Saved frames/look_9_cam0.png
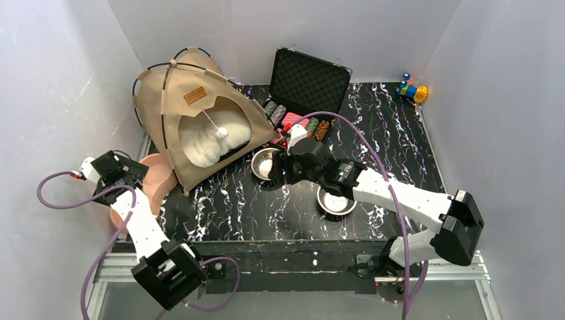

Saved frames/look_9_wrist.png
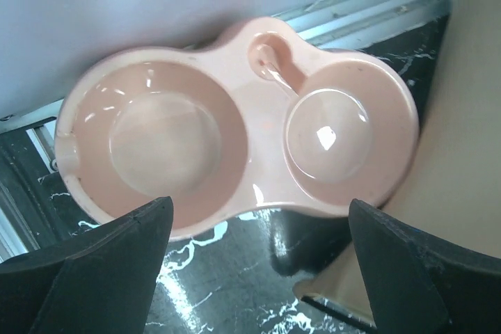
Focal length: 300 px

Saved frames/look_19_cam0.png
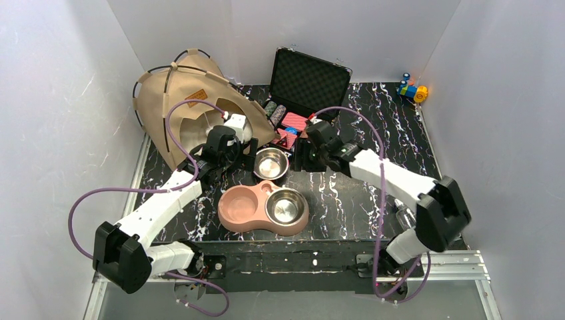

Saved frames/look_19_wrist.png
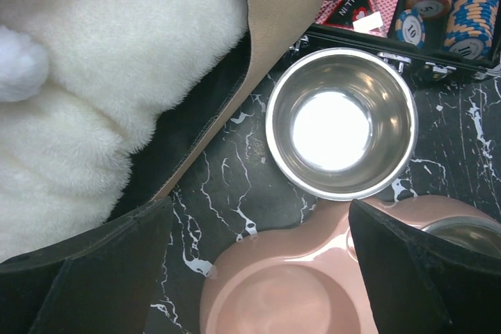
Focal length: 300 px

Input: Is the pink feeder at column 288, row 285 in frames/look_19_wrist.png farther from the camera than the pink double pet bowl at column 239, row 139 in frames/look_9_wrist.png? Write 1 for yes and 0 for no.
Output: 1
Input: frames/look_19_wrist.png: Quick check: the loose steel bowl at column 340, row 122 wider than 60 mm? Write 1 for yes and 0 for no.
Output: 1
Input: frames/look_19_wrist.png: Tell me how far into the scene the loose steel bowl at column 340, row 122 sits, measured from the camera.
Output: 303 mm
